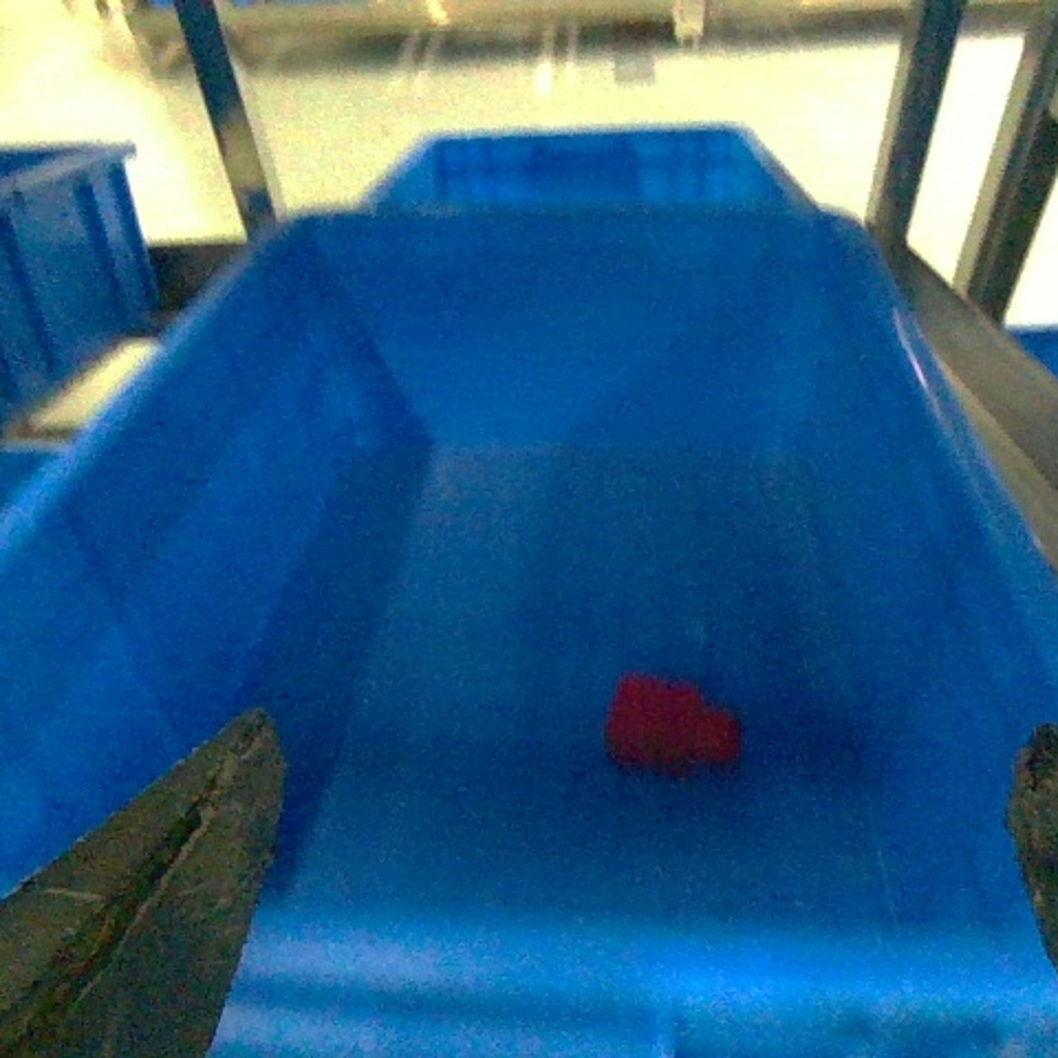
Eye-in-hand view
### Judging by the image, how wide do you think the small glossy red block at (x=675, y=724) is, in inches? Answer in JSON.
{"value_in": 1.7}

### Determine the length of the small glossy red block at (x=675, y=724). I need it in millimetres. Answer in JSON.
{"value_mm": 60}

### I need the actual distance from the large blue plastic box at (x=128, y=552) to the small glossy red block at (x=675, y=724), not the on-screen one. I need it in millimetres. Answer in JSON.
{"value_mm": 237}

